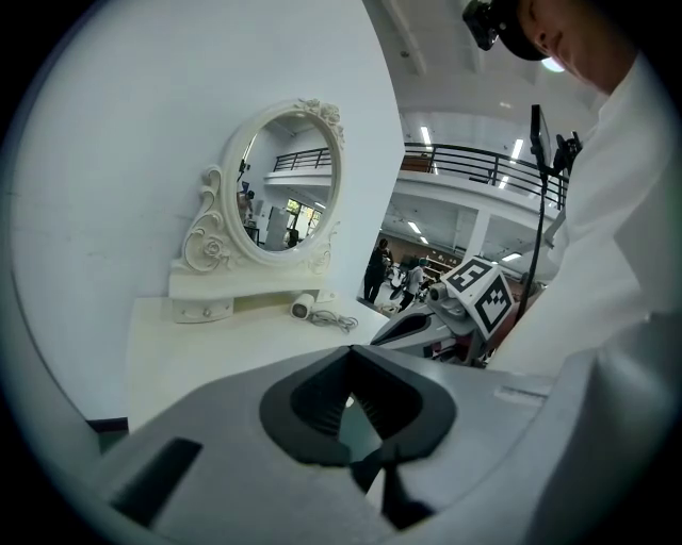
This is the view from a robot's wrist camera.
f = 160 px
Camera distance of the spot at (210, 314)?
373mm
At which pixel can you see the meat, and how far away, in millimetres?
No meat in view, so I can't say.
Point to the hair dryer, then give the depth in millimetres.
(304, 310), 573mm
